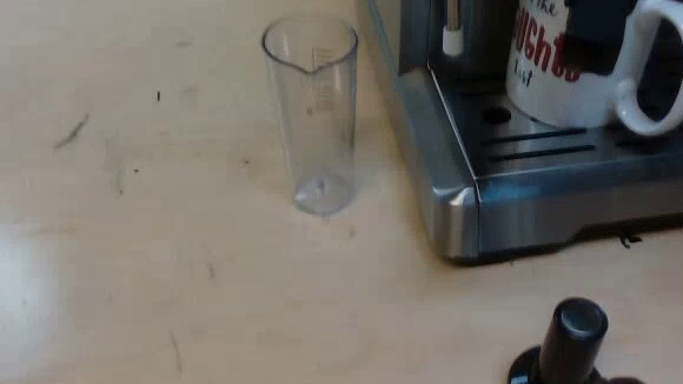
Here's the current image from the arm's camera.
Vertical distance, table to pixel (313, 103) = 0.087 metres
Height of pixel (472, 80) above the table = 0.056 metres
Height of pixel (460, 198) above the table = 0.051 metres
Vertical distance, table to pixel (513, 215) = 0.040 metres
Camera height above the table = 0.325 metres
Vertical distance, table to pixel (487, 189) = 0.054 metres
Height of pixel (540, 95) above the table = 0.073 metres
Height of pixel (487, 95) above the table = 0.056 metres
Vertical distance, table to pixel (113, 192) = 0.000 metres
